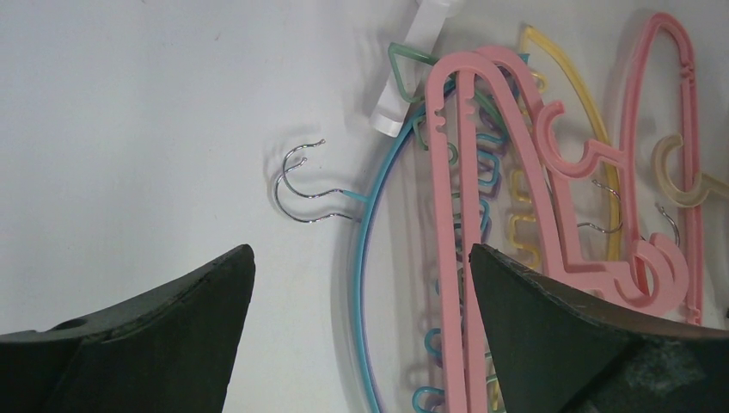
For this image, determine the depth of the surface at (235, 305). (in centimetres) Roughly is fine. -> Approximately 13 cm
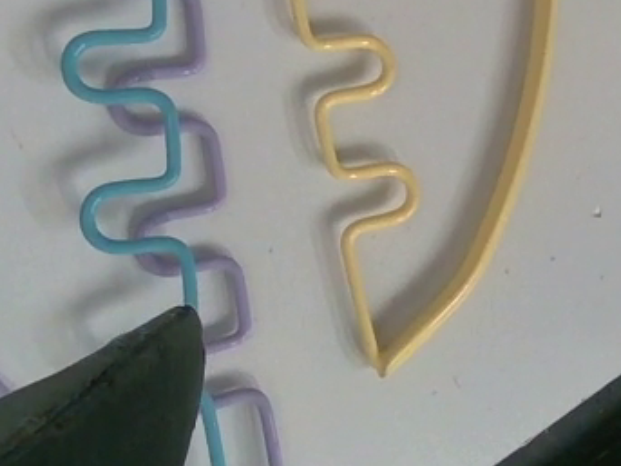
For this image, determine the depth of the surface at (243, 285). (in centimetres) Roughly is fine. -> Approximately 28 cm
